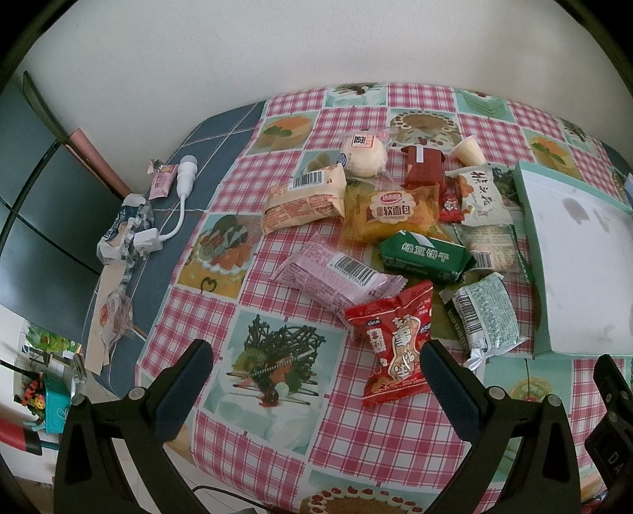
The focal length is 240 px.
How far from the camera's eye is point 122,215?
388 mm

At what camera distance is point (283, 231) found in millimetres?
281

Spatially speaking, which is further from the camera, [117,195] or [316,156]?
[117,195]

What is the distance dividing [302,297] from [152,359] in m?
0.22

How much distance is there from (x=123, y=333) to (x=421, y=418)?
15.83 inches

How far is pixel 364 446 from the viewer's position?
0.15 m

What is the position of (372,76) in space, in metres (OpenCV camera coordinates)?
(0.120, -0.411, 0.378)

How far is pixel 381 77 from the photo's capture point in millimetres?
373

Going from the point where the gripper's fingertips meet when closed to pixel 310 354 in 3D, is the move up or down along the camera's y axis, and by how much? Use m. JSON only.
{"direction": "down", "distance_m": 0.039}

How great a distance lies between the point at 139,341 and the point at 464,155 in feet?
1.63

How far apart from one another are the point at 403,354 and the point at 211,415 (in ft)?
0.63

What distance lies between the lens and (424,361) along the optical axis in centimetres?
9.5

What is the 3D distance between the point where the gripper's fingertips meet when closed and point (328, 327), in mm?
88

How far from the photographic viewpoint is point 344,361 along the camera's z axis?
0.649 feet

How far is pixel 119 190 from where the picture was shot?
1044 mm

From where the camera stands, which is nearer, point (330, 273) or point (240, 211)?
point (330, 273)

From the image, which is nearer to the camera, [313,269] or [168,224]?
[313,269]

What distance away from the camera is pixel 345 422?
0.558 ft

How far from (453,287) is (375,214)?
9.6 centimetres

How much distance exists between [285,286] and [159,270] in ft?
0.73

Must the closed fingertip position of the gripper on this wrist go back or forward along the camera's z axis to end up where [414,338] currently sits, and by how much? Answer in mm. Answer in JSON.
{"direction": "forward", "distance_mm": 22}

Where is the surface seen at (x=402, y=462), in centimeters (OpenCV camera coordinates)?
(6.8, 14.9, 13.8)

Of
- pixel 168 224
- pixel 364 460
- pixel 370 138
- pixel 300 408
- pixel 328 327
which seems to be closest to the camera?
pixel 364 460

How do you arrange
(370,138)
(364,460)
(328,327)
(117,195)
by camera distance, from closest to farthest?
(364,460), (328,327), (370,138), (117,195)

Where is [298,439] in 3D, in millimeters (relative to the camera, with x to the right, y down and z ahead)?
(-15, 140, 170)

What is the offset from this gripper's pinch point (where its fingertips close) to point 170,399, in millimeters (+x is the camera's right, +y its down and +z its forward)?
(-48, 8, -68)

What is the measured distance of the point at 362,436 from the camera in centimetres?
16.0
